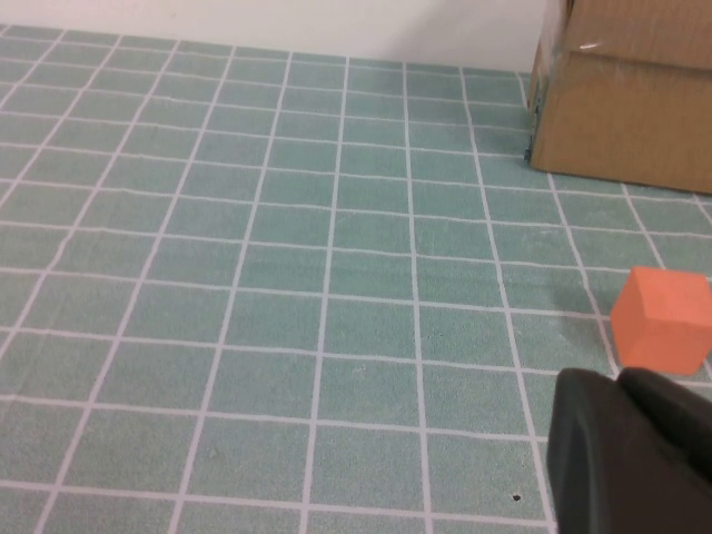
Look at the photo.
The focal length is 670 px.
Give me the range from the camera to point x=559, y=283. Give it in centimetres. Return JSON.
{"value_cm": 39}

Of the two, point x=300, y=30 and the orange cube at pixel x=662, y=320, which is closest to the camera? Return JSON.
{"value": "orange cube at pixel x=662, y=320"}

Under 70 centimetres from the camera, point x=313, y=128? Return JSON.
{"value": true}

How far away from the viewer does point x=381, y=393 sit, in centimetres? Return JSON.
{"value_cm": 32}

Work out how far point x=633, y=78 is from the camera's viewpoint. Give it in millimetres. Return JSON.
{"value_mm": 421}

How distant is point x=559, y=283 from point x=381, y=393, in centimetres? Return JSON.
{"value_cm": 14}

